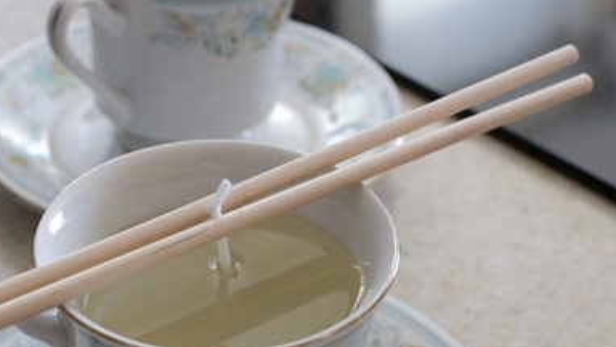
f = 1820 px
The depth of the white saucer at 77,135 is 0.602 m.
distance from the candle in teacup at 238,299 to the white saucer at 77,135 is roughly 0.186 m
